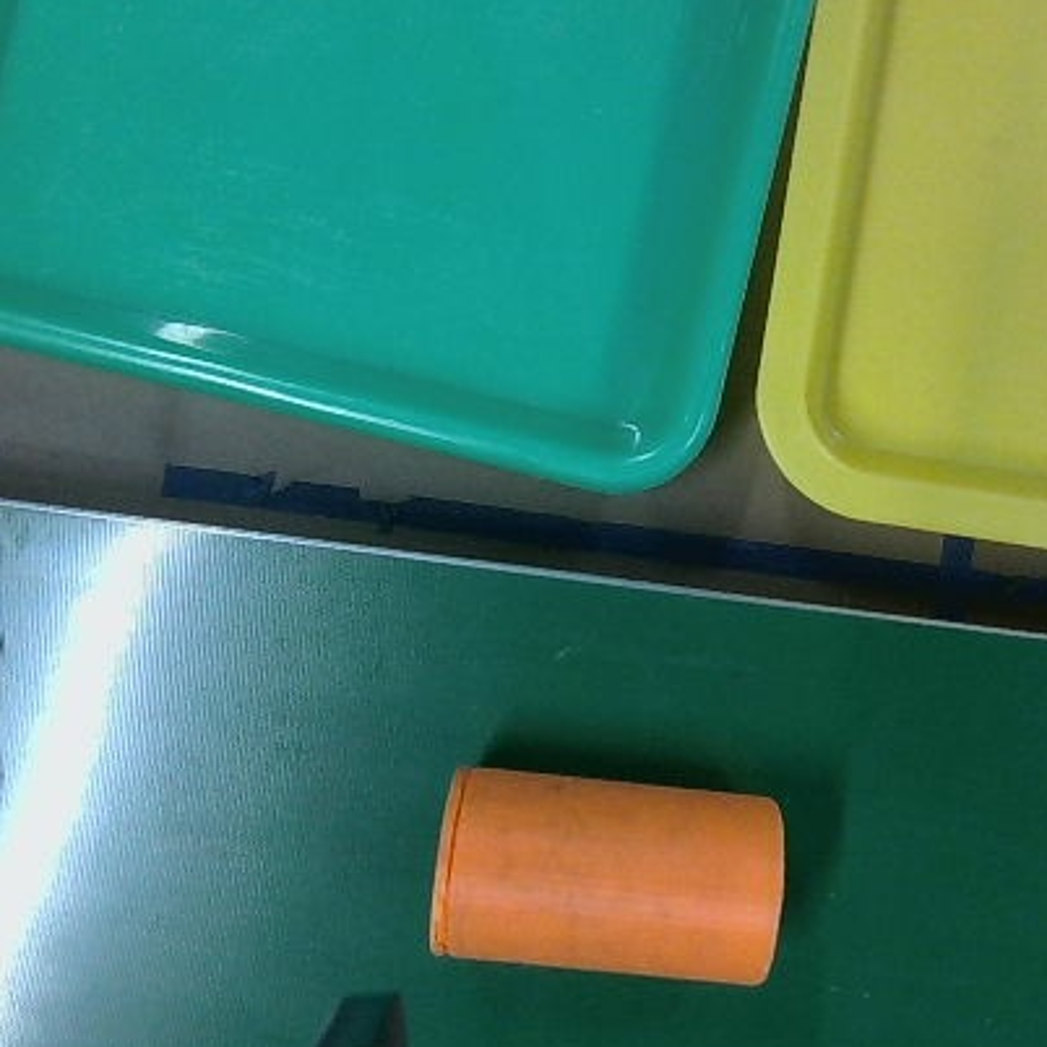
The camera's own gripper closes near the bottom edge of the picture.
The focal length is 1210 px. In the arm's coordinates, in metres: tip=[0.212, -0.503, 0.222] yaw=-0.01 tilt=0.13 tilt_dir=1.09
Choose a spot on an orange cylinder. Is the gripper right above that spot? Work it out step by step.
Orange cylinder: at (608, 873)
Spot straight below the gripper: (689, 827)
Offset right in the picture ≈ -0.019 m
Offset up in the picture ≈ -0.009 m
Picture right, in the arm's axes = (cos(yaw), sin(yaw)) = (cos(-0.01), sin(-0.01)) = (1.000, -0.010)
Picture up, in the arm's axes = (-sin(yaw), cos(yaw)) = (0.010, 1.000)
Move = offset right · picture right + offset up · picture up = -0.019 · (1.000, -0.010) + (-0.009) · (0.010, 1.000) = (-0.019, -0.009) m
New position = tip + move = (0.212, -0.503) + (-0.019, -0.009) = (0.193, -0.512) m
Length of the move = √((-0.019)² + (-0.009)²) = 0.021 m
Lined up (within 0.02 m)? 0.021 ≥ 0.02, so no
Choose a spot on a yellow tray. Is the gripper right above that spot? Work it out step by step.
Yellow tray: at (873, 464)
Spot straight below the gripper: (689, 827)
Offset right in the picture ≈ 0.063 m
Offset up in the picture ≈ 0.093 m
Picture right, in the arm's axes = (cos(yaw), sin(yaw)) = (cos(-0.01), sin(-0.01)) = (1.000, -0.010)
Picture up, in the arm's axes = (-sin(yaw), cos(yaw)) = (0.010, 1.000)
Move = offset right · picture right + offset up · picture up = 0.063 · (1.000, -0.010) + 0.093 · (0.010, 1.000) = (0.064, 0.092) m
New position = tip + move = (0.212, -0.503) + (0.064, 0.092) = (0.276, -0.411) m
Length of the move = √(0.064² + 0.092²) = 0.112 m
Lined up (within 0.02 m)? 0.112 ≥ 0.02, so no
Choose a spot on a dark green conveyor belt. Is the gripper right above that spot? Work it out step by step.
Dark green conveyor belt: at (1004, 740)
Spot straight below the gripper: (689, 827)
Offset right in the picture ≈ 0.086 m
Offset up in the picture ≈ 0.015 m
Picture right, in the arm's axes = (cos(yaw), sin(yaw)) = (cos(-0.01), sin(-0.01)) = (1.000, -0.010)
Picture up, in the arm's axes = (-sin(yaw), cos(yaw)) = (0.010, 1.000)
Move = offset right · picture right + offset up · picture up = 0.086 · (1.000, -0.010) + 0.015 · (0.010, 1.000) = (0.086, 0.014) m
New position = tip + move = (0.212, -0.503) + (0.086, 0.014) = (0.298, -0.489) m
Length of the move = √(0.086² + 0.014²) = 0.087 m
Lined up (within 0.02 m)? 0.087 ≥ 0.02, so no
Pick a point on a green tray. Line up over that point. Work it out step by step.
Green tray: at (14, 298)
Spot straight below the gripper: (689, 827)
Offset right in the picture ≈ -0.186 m
Offset up in the picture ≈ 0.146 m
Picture right, in the arm's axes = (cos(yaw), sin(yaw)) = (cos(-0.01), sin(-0.01)) = (1.000, -0.010)
Picture up, in the arm's axes = (-sin(yaw), cos(yaw)) = (0.010, 1.000)
Move = offset right · picture right + offset up · picture up = -0.186 · (1.000, -0.010) + 0.146 · (0.010, 1.000) = (-0.185, 0.148) m
New position = tip + move = (0.212, -0.503) + (-0.185, 0.148) = (0.027, -0.355) m
Length of the move = √((-0.185)² + 0.148²) = 0.237 m
Lined up before moving (within 0.02 m)? 0.237 ≥ 0.02, so no
